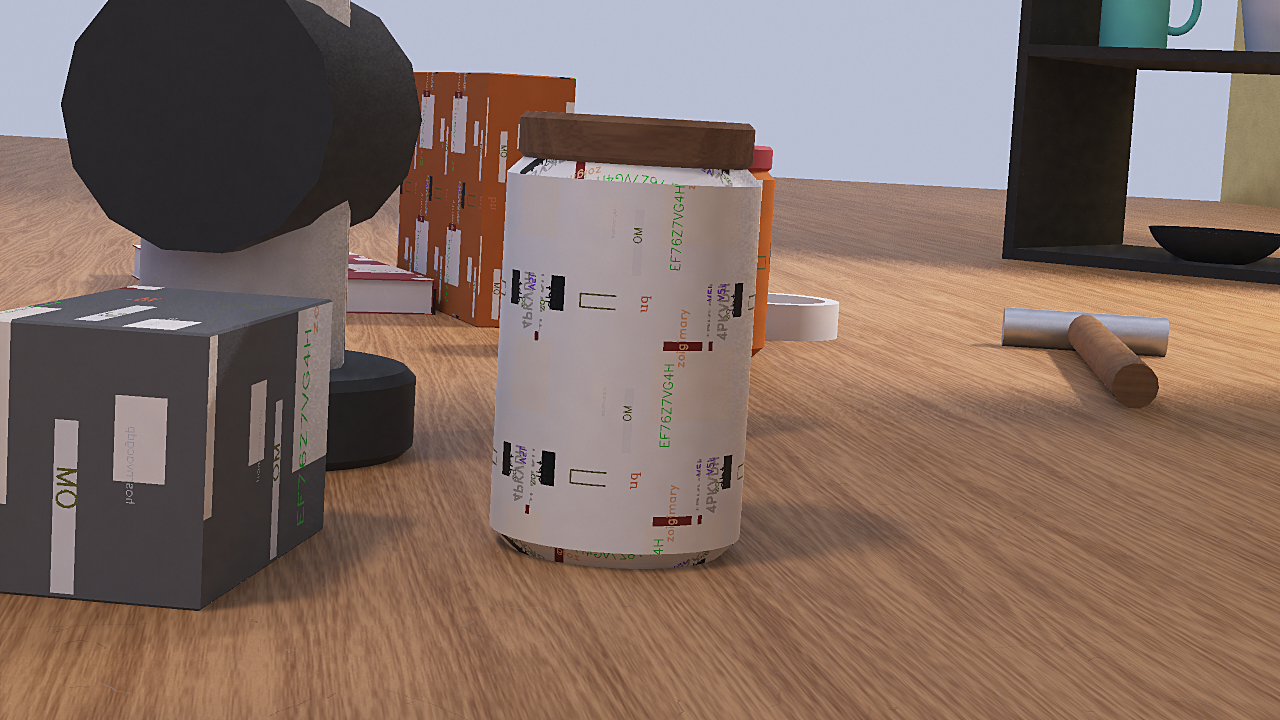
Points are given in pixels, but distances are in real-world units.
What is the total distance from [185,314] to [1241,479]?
0.511 m

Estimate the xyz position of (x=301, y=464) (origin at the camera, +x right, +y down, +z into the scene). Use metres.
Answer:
(-0.108, 0.033, 0.692)

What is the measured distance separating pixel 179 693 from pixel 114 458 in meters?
0.102

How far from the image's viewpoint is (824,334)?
1.458m

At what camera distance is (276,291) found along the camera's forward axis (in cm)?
84.4

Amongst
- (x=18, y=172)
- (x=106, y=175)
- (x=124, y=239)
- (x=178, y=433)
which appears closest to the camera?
(x=178, y=433)

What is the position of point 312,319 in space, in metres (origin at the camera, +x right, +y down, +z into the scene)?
(-0.104, -0.013, 0.692)

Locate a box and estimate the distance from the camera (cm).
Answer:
[159, 442], 59.8 cm

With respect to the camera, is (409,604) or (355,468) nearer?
(409,604)

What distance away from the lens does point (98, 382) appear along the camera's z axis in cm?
59.8

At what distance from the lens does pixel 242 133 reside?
81.4 cm

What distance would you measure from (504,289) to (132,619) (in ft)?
0.578

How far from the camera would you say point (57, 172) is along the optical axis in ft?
11.149

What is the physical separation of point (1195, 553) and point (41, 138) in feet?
15.878

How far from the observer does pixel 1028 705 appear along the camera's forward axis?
554 millimetres

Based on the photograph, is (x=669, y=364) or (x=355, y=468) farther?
(x=355, y=468)

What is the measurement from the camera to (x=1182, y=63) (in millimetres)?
2478

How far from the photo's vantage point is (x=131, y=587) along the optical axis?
603 millimetres
